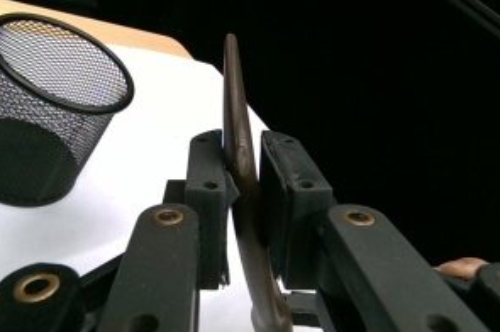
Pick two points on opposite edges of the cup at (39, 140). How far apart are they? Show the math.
Real span ≈ 12.6 cm
Endpoints: (23, 206), (68, 25)
Span in the image = √((68 - 23)² + (206 - 25)²) = 187 px
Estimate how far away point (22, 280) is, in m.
0.06
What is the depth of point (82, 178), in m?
0.30
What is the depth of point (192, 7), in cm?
145.1
